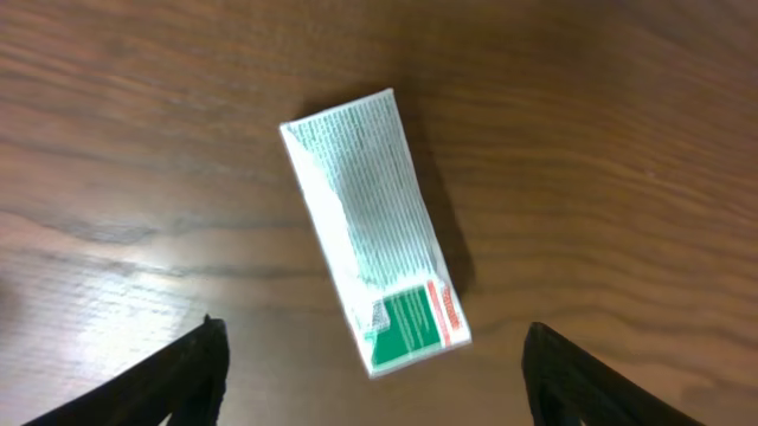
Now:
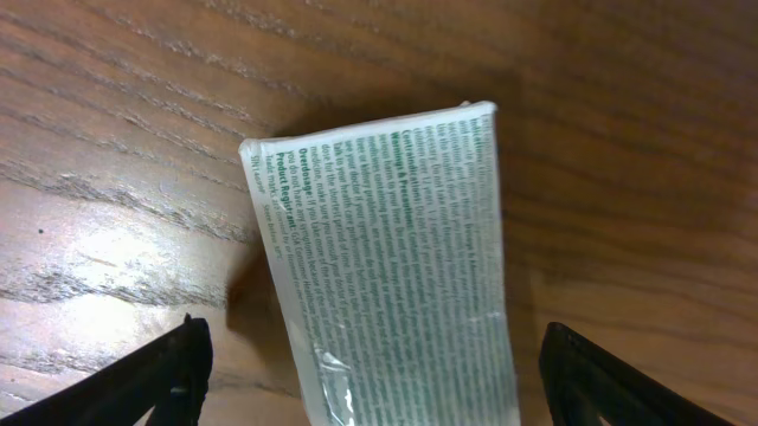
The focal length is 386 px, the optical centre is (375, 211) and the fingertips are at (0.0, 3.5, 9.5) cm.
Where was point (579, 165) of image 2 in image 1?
[456, 119]
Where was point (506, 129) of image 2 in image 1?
[408, 104]
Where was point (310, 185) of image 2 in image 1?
[315, 136]
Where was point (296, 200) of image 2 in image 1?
[310, 144]
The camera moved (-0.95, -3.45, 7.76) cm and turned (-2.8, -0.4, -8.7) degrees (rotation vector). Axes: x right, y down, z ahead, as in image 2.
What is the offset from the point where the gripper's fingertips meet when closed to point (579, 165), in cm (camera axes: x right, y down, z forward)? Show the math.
In image 1: (456, 119)
Lens distortion: small
With the camera's turn undone = (456, 119) rotated by (2.8, 0.4, 8.7) degrees = (474, 113)
Shift in x = 474 - 579 = -105 px
Pixels from centre = 474 - 375 = 99 px
Depth = (focal length * move right - pixels from centre * move ahead) / shift = (386 * (-0.95) - 99 * 7.76) / (-105) = (-366.7 - 768.24) / (-105) = -1134.94 / (-105) = 10.8 cm
Right of the camera = (x - centre x) * depth / focal length = (579 - 375) * 10.8 / 386 = 5.7 cm
Down from the camera = (y - centre y) * depth / focal length = (165 - 211) * 10.8 / 386 = -1.3 cm
Offset = (right, down, depth) - fingertips = (5.7, -1.3, 10.8) - (0.0, 3.5, 9.5) = (5.7, -4.8, 1.3) cm
Between the fingers? no
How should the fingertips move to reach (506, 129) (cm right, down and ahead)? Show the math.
In image 1: (408, 104)
Lens distortion: small
With the camera's turn undone = (408, 104) rotated by (2.8, 0.4, 8.7) degrees = (429, 90)
Shift in x = 429 - 506 = -77 px
Pixels from centre = 429 - 375 = 54 px
Depth = (focal length * move right - pixels from centre * move ahead) / shift = (386 * (-0.95) - 54 * 7.76) / (-77) = (-366.7 - 419.04) / (-77) = -785.74 / (-77) = 10.2 cm
Right of the camera = (x - centre x) * depth / focal length = (506 - 375) * 10.2 / 386 = 3.5 cm
Down from the camera = (y - centre y) * depth / focal length = (129 - 211) * 10.2 / 386 = -2.2 cm
Offset = (right, down, depth) - fingertips = (3.5, -2.2, 10.2) - (0.0, 3.5, 9.5) = (3.5, -5.7, 0.7) cm
Between the fingers? no
